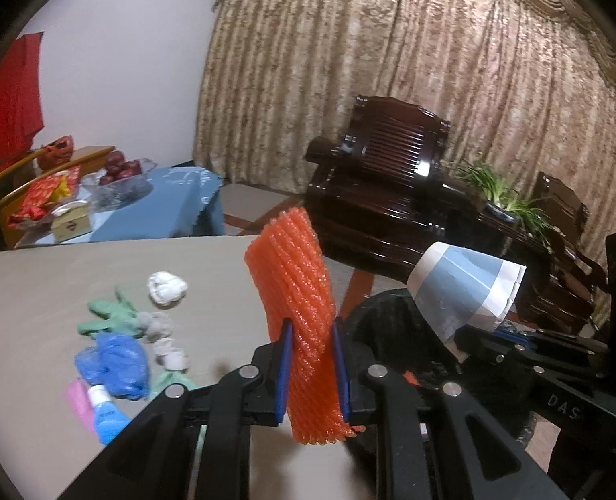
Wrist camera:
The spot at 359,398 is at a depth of 6.7 centimetres.
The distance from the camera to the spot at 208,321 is 31.5 centimetres.
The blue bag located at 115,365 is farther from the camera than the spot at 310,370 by 7.6 centimetres.
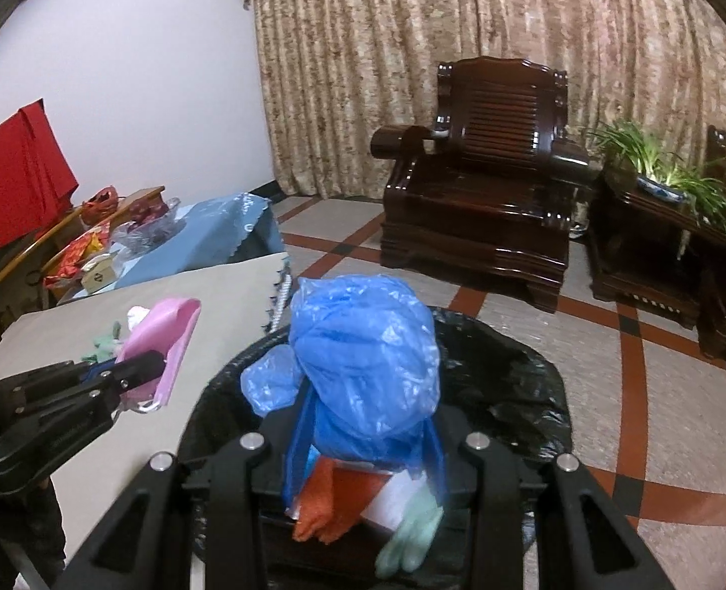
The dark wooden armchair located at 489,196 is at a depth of 111.8 centimetres.
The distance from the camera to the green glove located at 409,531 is 21.6 centimetres.
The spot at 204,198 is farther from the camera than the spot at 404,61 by 49.3 centimetres.
